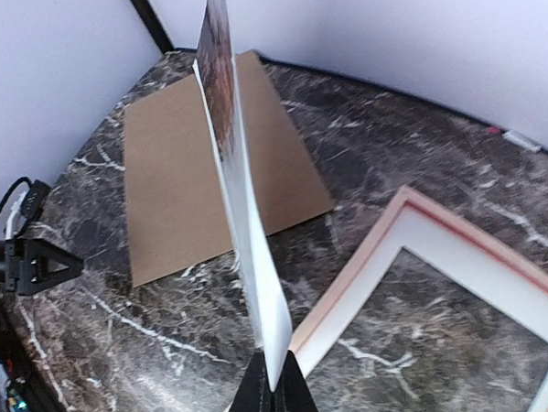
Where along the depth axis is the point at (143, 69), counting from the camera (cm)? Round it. 71 cm
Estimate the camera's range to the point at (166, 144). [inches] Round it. 21 in
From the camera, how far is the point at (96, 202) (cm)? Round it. 51 cm
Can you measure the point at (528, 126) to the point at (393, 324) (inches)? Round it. 14 in
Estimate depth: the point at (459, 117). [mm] 413 mm
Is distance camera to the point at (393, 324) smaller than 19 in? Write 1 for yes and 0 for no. 1
